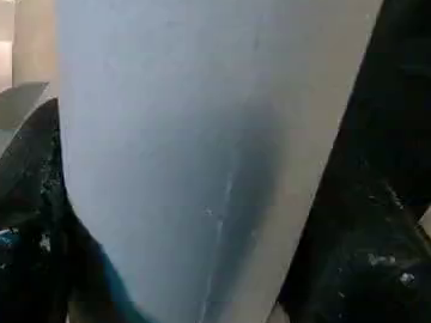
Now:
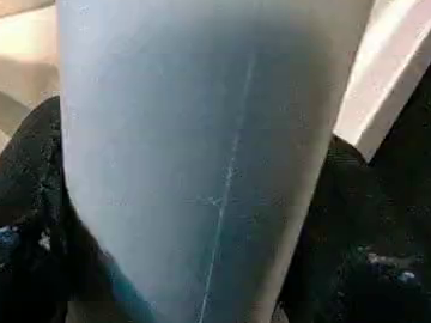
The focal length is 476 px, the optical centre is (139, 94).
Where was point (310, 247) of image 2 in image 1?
on the gripper
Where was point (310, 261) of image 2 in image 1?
on the gripper
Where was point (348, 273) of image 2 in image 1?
on the gripper
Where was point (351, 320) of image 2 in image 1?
on the gripper
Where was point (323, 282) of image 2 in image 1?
on the gripper
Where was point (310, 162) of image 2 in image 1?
on the gripper
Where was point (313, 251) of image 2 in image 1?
on the gripper
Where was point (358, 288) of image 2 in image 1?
on the gripper
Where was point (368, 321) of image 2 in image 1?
on the gripper
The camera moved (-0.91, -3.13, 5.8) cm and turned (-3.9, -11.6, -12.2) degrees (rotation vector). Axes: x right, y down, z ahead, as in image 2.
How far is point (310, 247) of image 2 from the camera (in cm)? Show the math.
In image 1: it moves with the camera, so can't triangulate
Depth by eye ≈ 6.8 cm
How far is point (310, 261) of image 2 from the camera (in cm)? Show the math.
In image 1: it moves with the camera, so can't triangulate
Depth by eye ≈ 6.8 cm
